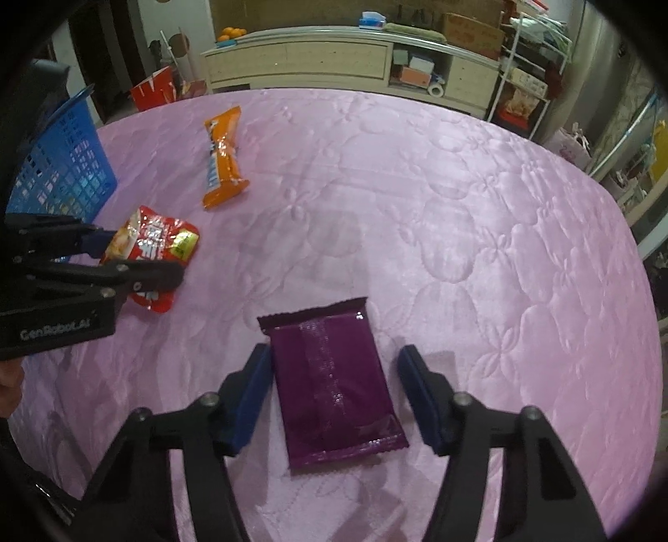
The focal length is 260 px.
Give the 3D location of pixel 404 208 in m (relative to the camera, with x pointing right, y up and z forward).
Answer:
(0.047, 0.050, 0.162)

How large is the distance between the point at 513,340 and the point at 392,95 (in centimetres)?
146.7

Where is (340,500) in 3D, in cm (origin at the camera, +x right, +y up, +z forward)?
(0.2, -9.9, 8.5)

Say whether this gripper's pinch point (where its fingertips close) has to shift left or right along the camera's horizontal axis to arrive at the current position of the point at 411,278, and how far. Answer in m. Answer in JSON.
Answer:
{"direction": "right", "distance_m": 0.042}

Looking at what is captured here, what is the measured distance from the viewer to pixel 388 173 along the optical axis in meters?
0.179

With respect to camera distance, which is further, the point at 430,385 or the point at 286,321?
the point at 286,321

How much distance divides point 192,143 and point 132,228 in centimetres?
15.7

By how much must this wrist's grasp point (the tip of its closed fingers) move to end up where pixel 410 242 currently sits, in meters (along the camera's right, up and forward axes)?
(0.045, 0.061, 0.020)

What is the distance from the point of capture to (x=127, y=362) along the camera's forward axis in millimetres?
112

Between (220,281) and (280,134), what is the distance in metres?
0.157

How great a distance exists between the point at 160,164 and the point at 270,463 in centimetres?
28.0

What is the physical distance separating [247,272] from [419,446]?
5.10 inches

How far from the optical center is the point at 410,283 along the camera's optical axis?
13.7 centimetres

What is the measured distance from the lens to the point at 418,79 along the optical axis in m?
0.971

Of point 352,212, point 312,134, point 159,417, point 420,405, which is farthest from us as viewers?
point 312,134

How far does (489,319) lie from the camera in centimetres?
12.6

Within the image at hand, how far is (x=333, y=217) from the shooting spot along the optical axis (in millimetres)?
158

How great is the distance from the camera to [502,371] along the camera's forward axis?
111 millimetres

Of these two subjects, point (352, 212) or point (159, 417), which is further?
point (352, 212)

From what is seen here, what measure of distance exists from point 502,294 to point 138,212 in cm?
23.2

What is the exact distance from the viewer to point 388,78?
1011mm

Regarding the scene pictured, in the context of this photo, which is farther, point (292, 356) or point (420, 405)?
point (292, 356)

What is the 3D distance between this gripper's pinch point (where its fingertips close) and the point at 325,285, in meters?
0.036

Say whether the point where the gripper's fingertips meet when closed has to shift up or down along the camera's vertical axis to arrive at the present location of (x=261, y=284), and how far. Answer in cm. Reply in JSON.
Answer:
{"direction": "up", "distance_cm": 3.6}

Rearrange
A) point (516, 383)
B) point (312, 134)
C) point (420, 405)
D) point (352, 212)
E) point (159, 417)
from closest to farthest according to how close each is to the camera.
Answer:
point (159, 417)
point (420, 405)
point (516, 383)
point (352, 212)
point (312, 134)

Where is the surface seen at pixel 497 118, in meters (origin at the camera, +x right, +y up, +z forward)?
(0.895, 0.908, 0.972)

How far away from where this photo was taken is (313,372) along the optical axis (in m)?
0.106
